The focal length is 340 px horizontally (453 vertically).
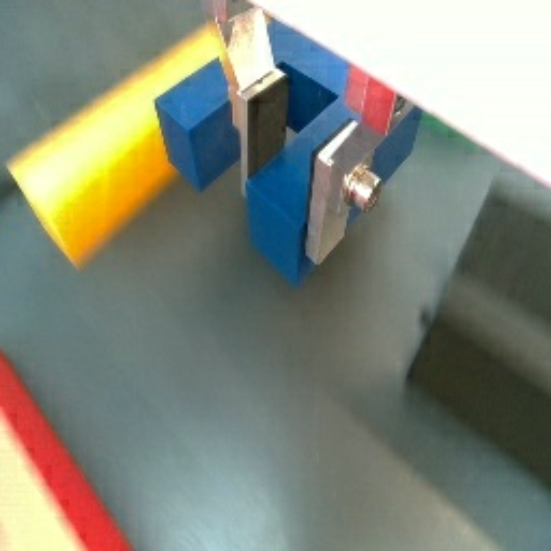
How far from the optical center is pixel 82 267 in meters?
0.21

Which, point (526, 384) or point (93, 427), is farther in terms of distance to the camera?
point (93, 427)

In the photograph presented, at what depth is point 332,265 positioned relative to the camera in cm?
20.0

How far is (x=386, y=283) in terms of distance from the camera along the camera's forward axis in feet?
0.63

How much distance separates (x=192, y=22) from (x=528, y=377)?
1.106 feet

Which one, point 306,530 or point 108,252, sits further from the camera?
point 108,252

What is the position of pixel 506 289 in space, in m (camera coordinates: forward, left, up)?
(0.174, -0.124, -0.005)

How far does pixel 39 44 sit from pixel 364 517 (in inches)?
12.43

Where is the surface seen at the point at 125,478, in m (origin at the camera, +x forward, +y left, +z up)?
(0.150, 0.064, -0.068)

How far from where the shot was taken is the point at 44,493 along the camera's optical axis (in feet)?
0.32

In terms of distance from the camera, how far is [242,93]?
5.43 inches

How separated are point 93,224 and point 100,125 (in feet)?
0.16

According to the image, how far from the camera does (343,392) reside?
164 millimetres

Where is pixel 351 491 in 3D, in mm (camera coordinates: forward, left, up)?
(144, -35, -69)

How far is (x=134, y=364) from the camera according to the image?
0.576ft

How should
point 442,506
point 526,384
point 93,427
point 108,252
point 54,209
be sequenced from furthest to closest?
point 108,252
point 54,209
point 93,427
point 442,506
point 526,384

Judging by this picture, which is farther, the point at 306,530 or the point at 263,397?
the point at 263,397

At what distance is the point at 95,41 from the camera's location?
0.894ft

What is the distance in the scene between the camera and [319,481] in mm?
146

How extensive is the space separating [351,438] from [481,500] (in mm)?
55

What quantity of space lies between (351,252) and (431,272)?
4.6 centimetres

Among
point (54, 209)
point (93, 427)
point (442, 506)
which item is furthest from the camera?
point (54, 209)

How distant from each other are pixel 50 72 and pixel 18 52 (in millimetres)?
20
